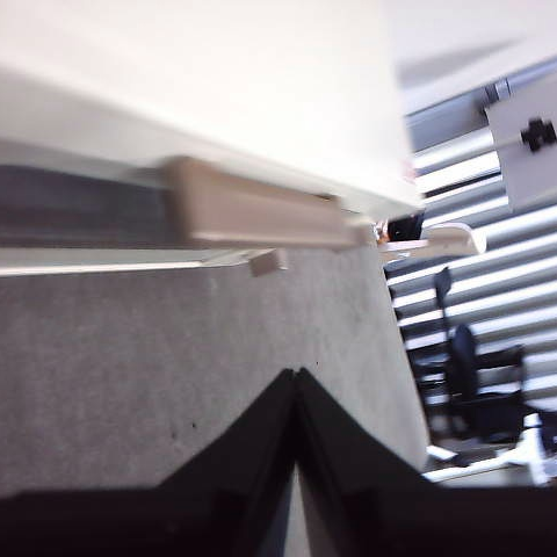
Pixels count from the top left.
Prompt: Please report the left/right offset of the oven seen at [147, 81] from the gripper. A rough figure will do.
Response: For the oven seen at [147, 81]: 4 cm left.

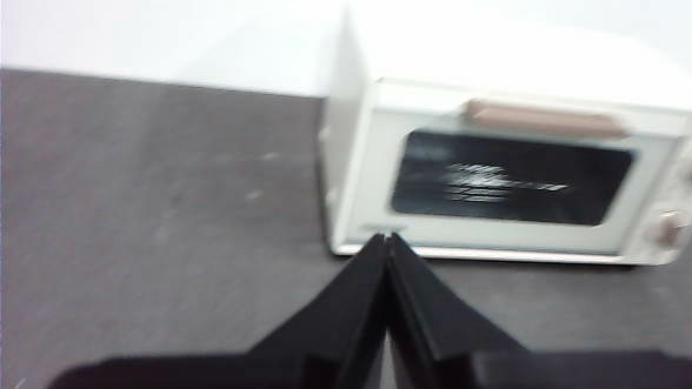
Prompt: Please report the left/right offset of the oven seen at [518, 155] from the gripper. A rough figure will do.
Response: For the oven seen at [518, 155]: 12 cm right.

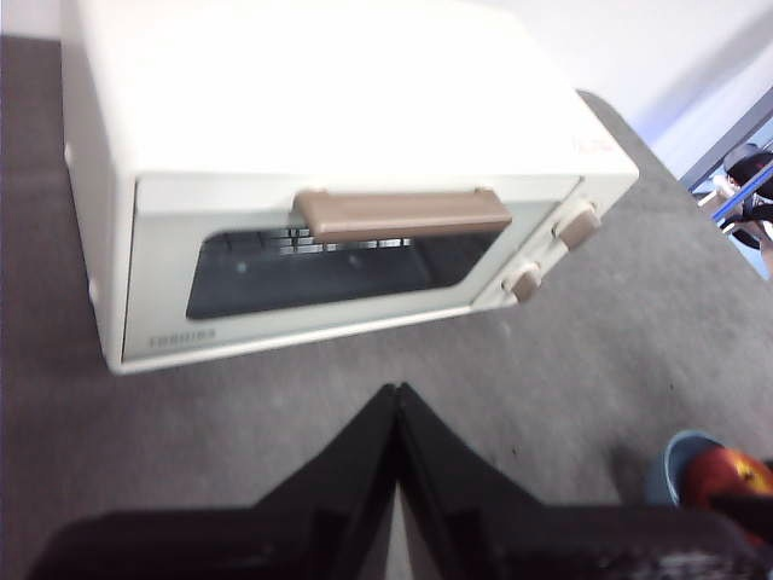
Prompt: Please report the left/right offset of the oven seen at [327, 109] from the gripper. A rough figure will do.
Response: For the oven seen at [327, 109]: 4 cm left.

